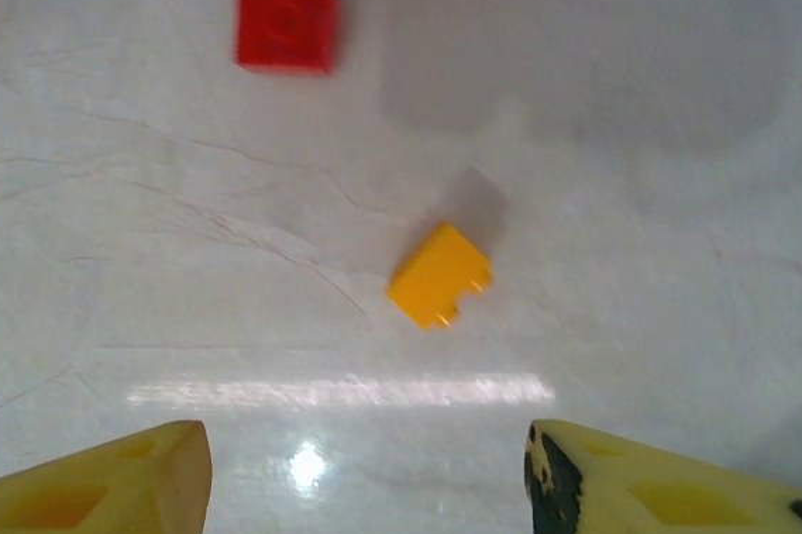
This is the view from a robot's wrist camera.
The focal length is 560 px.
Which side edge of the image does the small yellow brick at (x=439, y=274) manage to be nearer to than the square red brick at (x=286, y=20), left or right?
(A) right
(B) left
A
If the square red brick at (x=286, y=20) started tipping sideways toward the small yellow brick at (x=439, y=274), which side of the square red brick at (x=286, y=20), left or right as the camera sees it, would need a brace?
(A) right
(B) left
A
